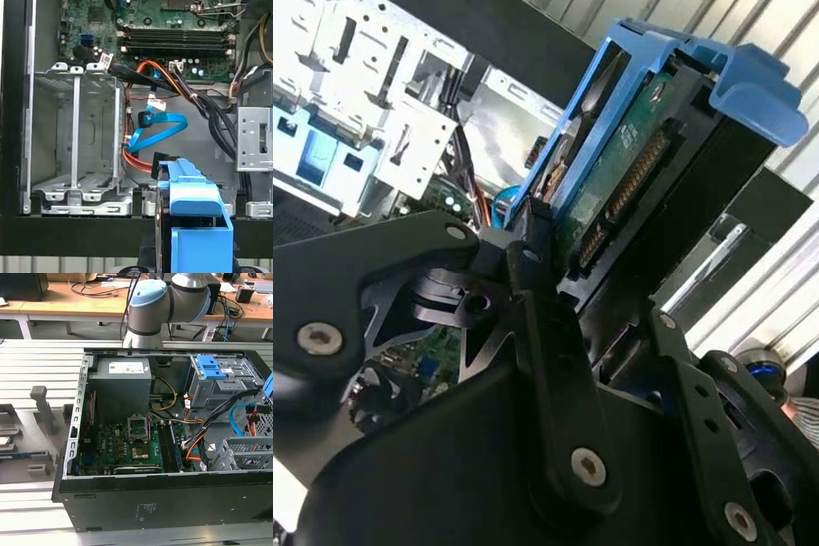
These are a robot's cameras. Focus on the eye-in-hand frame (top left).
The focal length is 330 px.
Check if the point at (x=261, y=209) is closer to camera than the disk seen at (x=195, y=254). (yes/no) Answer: No
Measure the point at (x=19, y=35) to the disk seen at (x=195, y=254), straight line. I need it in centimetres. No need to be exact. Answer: 26 centimetres
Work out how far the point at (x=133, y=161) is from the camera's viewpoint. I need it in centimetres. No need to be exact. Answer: 37 centimetres
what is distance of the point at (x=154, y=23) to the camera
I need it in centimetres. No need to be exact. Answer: 45 centimetres
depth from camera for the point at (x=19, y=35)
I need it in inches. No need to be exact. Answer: 12 inches
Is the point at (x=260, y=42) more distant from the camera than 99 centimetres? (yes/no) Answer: No
